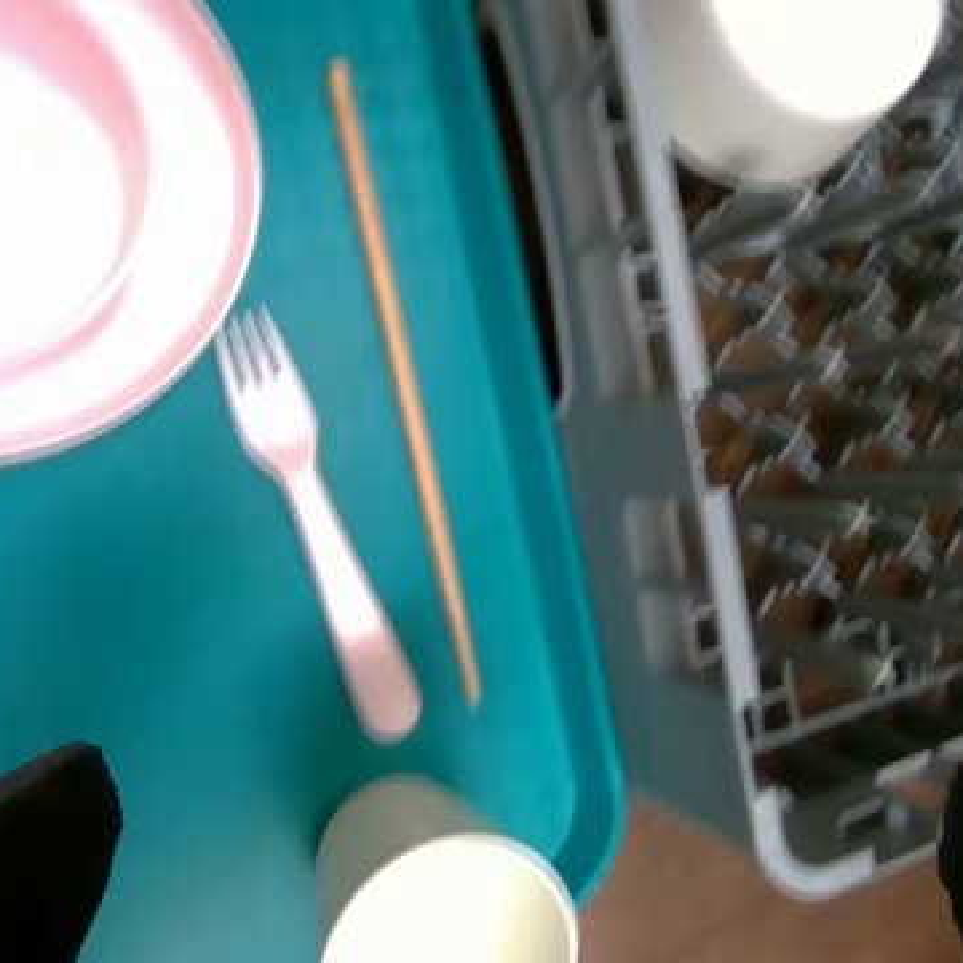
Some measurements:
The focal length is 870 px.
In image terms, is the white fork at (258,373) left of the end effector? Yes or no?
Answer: Yes
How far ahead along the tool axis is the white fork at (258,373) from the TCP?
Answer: Around 0.216 metres to go.
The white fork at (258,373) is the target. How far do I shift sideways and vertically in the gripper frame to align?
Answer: The gripper should go 0.095 metres to the left and 0.026 metres down.
